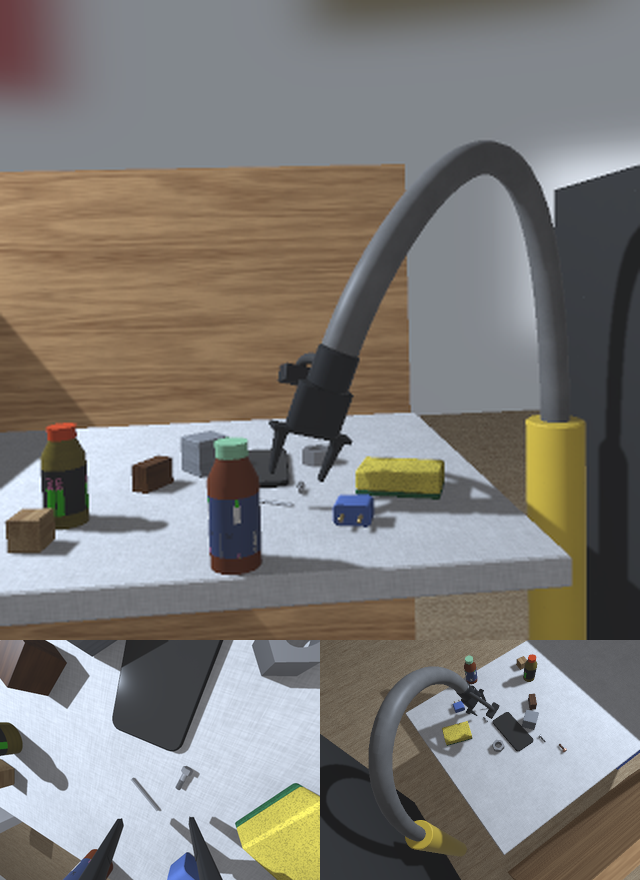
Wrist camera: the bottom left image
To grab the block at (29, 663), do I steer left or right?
left
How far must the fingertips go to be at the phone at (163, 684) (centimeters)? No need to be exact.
12
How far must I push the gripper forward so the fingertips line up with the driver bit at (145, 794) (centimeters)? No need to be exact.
3
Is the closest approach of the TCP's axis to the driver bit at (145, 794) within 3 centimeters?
Yes.
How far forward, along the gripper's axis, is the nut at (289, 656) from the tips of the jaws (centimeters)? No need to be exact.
1
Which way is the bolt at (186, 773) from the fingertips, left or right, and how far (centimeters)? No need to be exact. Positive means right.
3
